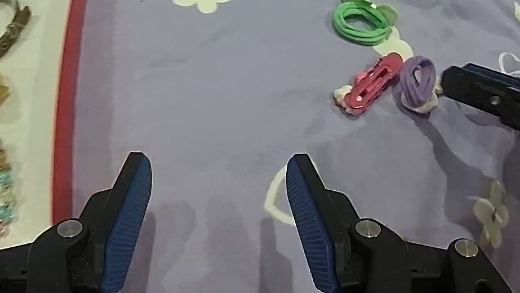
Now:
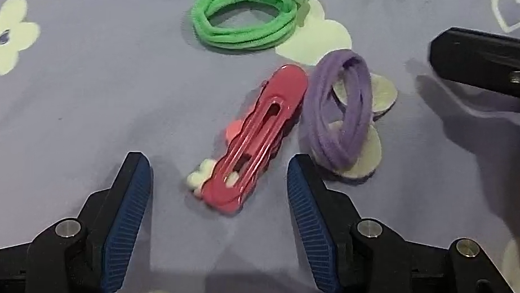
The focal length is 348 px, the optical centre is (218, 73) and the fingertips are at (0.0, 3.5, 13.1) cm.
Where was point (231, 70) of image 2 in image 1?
[350, 50]
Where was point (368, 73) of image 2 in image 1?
[434, 69]
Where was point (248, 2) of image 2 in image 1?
[362, 16]
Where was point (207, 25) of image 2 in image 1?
[343, 21]
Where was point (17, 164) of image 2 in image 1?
[216, 68]
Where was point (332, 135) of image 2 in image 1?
[414, 89]
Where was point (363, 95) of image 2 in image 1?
[429, 79]
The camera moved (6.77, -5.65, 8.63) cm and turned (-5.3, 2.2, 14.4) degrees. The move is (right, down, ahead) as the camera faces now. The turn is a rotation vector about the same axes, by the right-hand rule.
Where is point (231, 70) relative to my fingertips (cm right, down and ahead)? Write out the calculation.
Match in image 1: (350, 50)
Lens distortion: too large to triangulate
Estimated depth ≈ 14.2 cm
Right of the camera = (x - centre x) × depth / focal length = (231 - 218) × 14.2 / 348 = 0.5 cm
Down from the camera = (y - centre y) × depth / focal length = (70 - 73) × 14.2 / 348 = -0.1 cm
From the fingertips = (right, down, depth) - fingertips = (0.5, -0.1, 14.2) - (0.0, 3.5, 13.1) = (0.5, -3.6, 1.1) cm
Is that point where the fingertips would close? no
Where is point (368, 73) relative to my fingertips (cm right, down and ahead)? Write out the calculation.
Match in image 1: (434, 69)
Lens distortion: too large to triangulate
Estimated depth ≈ 12.8 cm
Right of the camera ≈ 5.9 cm
Down from the camera ≈ 0.0 cm
From the fingertips = (right, down, depth) - fingertips = (5.9, 0.0, 12.8) - (0.0, 3.5, 13.1) = (5.9, -3.5, -0.3) cm
Is that point where the fingertips would close? no
